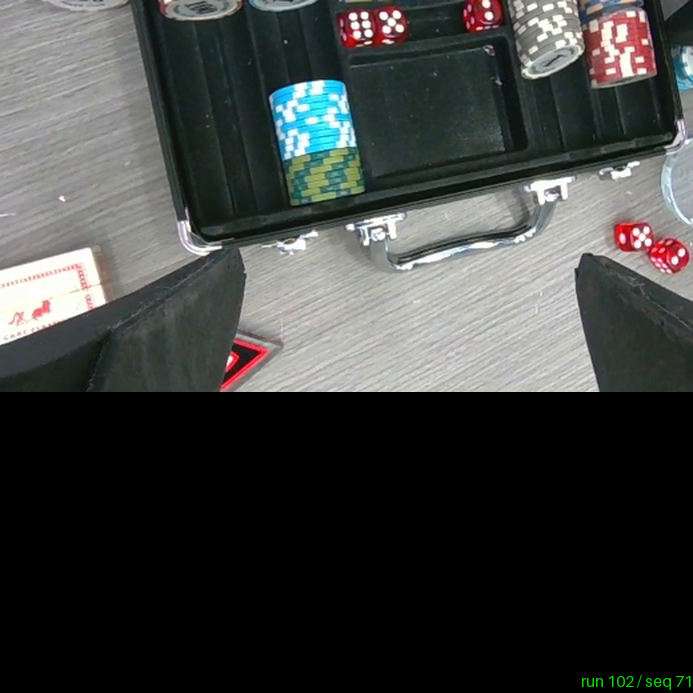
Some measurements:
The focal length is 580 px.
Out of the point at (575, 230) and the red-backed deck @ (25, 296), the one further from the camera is the point at (575, 230).
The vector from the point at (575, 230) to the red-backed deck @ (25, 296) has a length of 30.8 centimeters.
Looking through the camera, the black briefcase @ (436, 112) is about 33.9 centimeters away.
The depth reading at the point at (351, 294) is 33.8 centimeters.
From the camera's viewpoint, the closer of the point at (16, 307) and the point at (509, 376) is the point at (16, 307).
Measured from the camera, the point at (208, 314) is 12.9 centimeters away.
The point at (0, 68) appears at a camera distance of 31.9 centimeters.
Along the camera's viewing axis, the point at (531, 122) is 34.2 centimeters out.
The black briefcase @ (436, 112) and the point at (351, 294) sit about 11.8 centimeters from each other.
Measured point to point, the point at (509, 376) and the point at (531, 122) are 15.8 centimeters apart.
